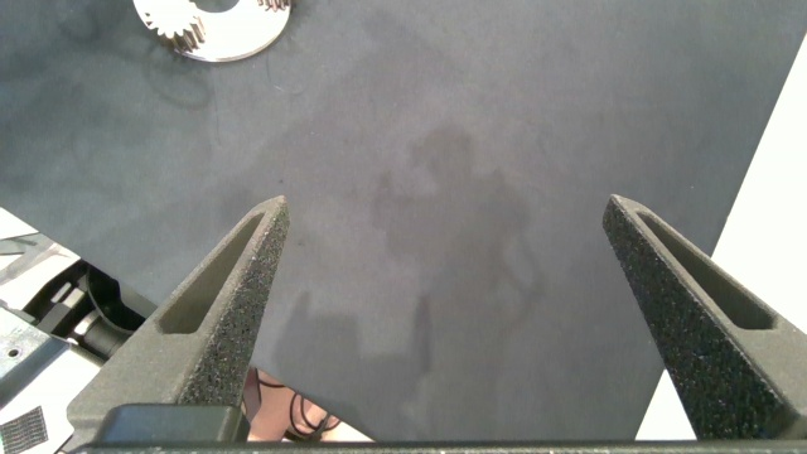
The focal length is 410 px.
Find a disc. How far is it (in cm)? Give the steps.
Location: (216, 39)
Endpoints: (153, 31), (281, 31)
Apparent size = 281 - 153 = 128 px
Physical size: about 10.9 cm
Depth = focal length * physical size / apparent size = 410 * 10.9 / 128 = 34.9 cm
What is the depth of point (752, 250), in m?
0.45
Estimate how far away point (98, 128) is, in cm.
34.9
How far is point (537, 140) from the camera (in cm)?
41.8
